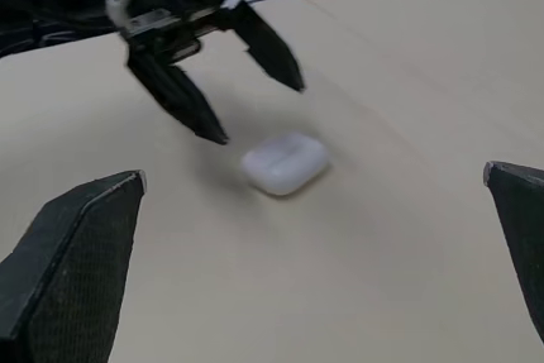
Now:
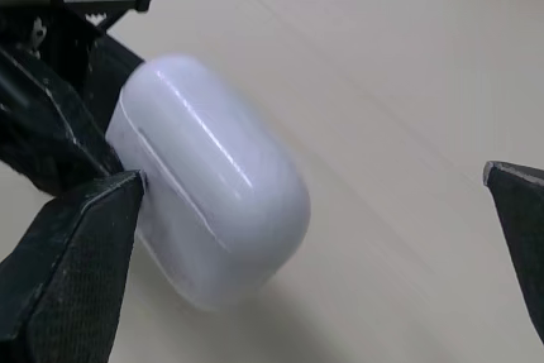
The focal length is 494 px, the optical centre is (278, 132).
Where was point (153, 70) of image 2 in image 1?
moved
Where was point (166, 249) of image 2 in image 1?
moved
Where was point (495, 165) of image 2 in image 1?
on the gripper
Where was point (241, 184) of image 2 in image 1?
moved
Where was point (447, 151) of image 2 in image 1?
out of view
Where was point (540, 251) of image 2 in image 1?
on the gripper
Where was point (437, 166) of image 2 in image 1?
out of view
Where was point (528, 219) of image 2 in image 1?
on the gripper
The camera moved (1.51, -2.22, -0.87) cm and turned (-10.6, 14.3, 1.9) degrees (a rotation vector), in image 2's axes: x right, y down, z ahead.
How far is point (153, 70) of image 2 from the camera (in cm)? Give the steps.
Same point in image 1: it moved, so can't triangulate
Depth ≈ 10.7 cm
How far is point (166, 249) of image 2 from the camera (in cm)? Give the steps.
Same point in image 1: it moved, so can't triangulate
Depth ≈ 10.3 cm
